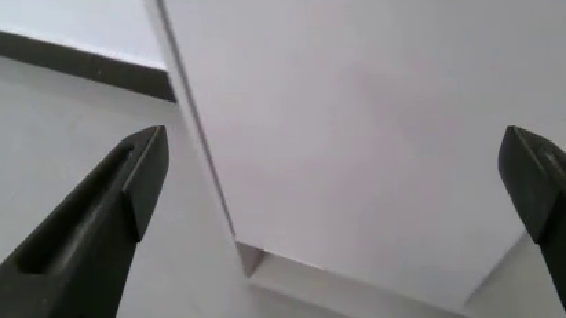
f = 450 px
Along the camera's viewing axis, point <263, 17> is 260 mm out.
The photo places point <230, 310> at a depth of 648 mm.
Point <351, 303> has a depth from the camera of 619 mm.
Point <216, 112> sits 350 mm from the camera.
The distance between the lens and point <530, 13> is 202 mm.
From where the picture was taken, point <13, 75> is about 912 mm away.
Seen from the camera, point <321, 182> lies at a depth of 377 mm.
